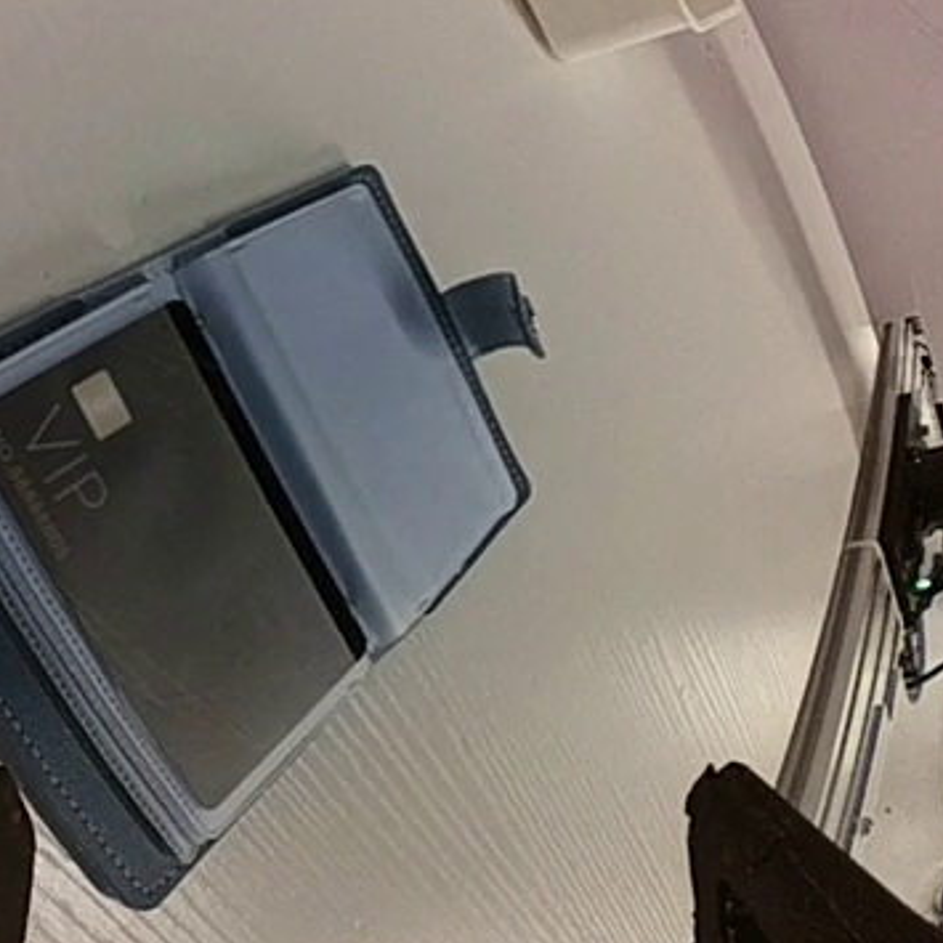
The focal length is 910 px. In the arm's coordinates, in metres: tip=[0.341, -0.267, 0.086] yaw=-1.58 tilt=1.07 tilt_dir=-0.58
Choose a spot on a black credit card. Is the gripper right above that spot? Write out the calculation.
Black credit card: pixel (128, 468)
Where the gripper would land: (59, 777)
Offset right in the image ≈ 0.007 m
Offset up in the image ≈ 0.057 m
Image right, in the arm's axes = (cos(yaw), sin(yaw)) = (cos(-1.58), sin(-1.58)) = (-0.009, -1.000)
Image up, in the arm's axes = (-sin(yaw), cos(yaw)) = (1.000, -0.009)
Move = offset right * image right + offset up * image up = 0.007 * (-0.009, -1.000) + 0.057 * (1.000, -0.009) = (0.057, -0.008) m
New position = tip + move = (0.341, -0.267) + (0.057, -0.008) = (0.398, -0.275) m
Distance to move = sqrt(0.057^2 + (-0.008)^2) = 0.058 m
Lined up (within 0.02 m)? 0.058 >= 0.02, so no
